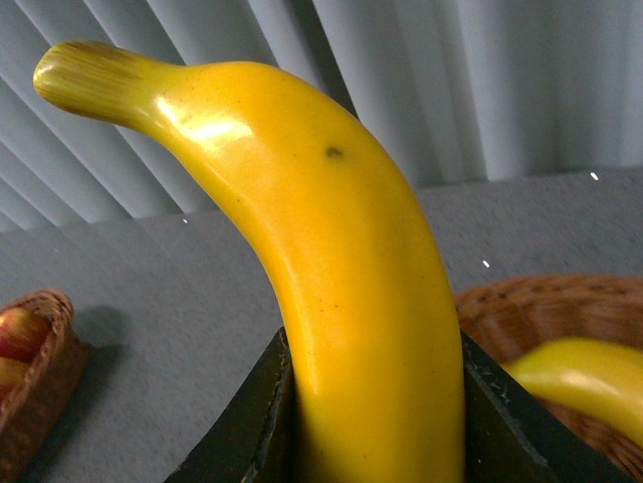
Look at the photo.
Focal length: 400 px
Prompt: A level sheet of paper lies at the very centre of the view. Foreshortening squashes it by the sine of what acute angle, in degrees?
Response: 36

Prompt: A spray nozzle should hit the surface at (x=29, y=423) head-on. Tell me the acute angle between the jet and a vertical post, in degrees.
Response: 63

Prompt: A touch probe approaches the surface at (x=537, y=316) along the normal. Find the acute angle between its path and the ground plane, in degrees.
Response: 22

